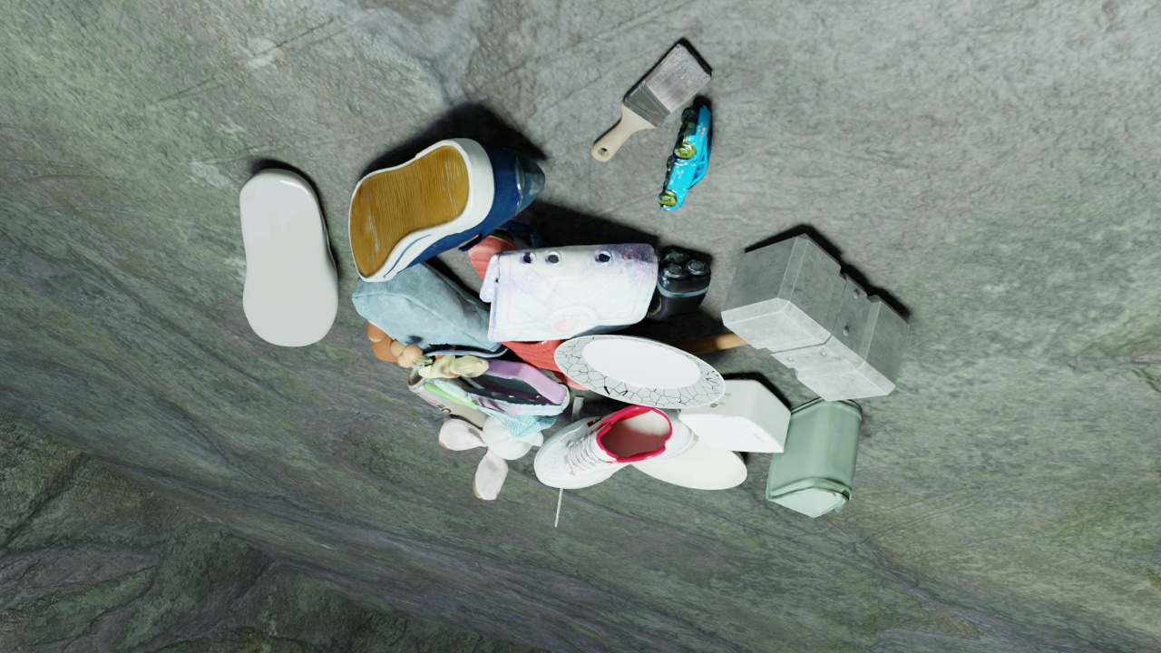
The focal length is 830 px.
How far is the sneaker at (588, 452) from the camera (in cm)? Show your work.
Edge pixels: (535, 474), (676, 418)
Actual size parallel to the image plane ≈ 19.6 cm
Size in the image = √((676 − 535)² + (474 − 418)²) = 152 px
Distance from the camera = focal length × actual size ÷ size in the image = 830 × 19.6 ÷ 152 = 107.0 cm
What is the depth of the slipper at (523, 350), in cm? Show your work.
Edge pixels: (496, 235), (570, 387)
Actual size parallel to the image plane ≈ 19.3 cm
Size in the image = √((570 − 496)² + (387 − 235)²) = 169 px
Distance from the camera = focal length × actual size ÷ size in the image = 830 × 19.3 ÷ 169 = 94.8 cm
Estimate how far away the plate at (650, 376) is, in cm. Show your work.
Edge pixels: (556, 350), (724, 392)
Actual size parallel to the image plane ≈ 19.0 cm
Size in the image = √((724 − 556)² + (392 − 350)²) = 173 px
Distance from the camera = focal length × actual size ÷ size in the image = 830 × 19.0 ÷ 173 = 91.2 cm
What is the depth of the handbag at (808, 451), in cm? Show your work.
Edge pixels: (814, 400), (813, 517)
Actual size parallel to the image plane ≈ 13.8 cm
Size in the image = √((814 − 813)² + (517 − 400)²) = 117 px
Distance from the camera = focal length × actual size ÷ size in the image = 830 × 13.8 ÷ 117 = 97.9 cm
